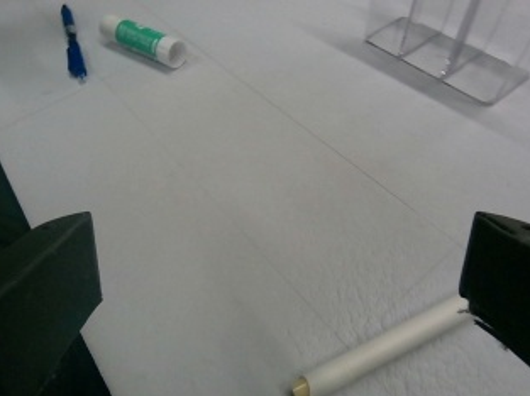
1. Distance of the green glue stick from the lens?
about 0.332 metres
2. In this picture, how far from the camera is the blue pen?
about 0.338 metres
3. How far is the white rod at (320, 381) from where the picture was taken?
about 0.170 metres
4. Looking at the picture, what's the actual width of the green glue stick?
about 0.024 metres
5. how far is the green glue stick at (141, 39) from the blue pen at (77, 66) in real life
about 0.065 metres
